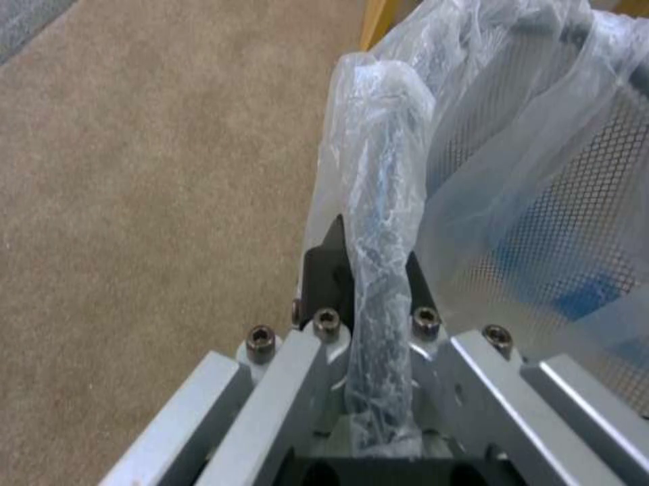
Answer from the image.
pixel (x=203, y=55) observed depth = 67.2 centimeters
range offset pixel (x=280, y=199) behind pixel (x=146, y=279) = 14.2 centimeters
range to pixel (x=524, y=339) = 22.4 centimeters
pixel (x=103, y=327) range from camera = 40.0 centimeters
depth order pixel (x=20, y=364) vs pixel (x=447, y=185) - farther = pixel (x=20, y=364)
